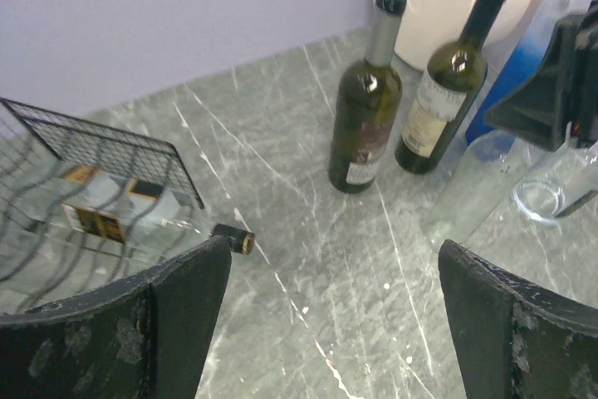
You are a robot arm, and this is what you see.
fingertip distance (the bottle at pixel column 370, row 95): 10.9 in.
